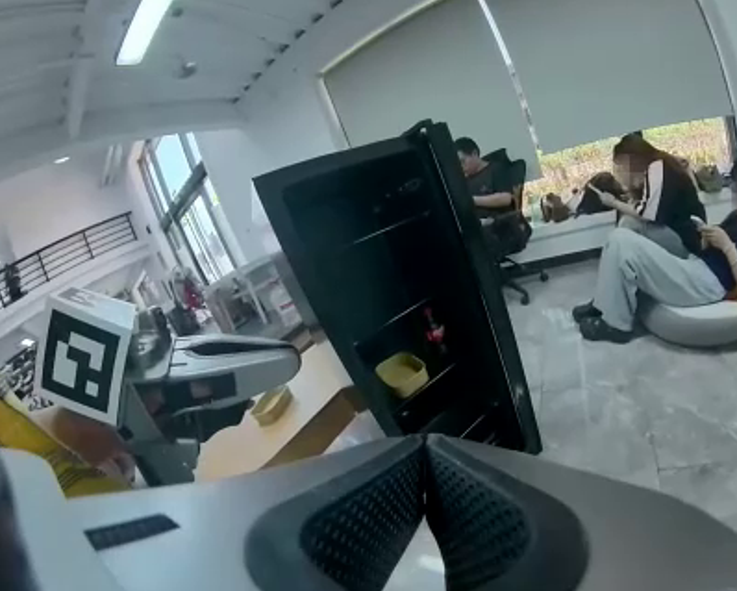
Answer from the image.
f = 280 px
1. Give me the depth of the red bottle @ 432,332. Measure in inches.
30 in from the camera.
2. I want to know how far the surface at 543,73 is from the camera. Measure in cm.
Estimated at 158 cm.
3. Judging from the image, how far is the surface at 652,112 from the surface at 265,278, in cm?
approx 414 cm
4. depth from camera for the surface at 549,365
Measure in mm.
About 1091 mm.
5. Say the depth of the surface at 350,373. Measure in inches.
The surface at 350,373 sits about 21 in away.
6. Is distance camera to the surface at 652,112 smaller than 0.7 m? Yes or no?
no
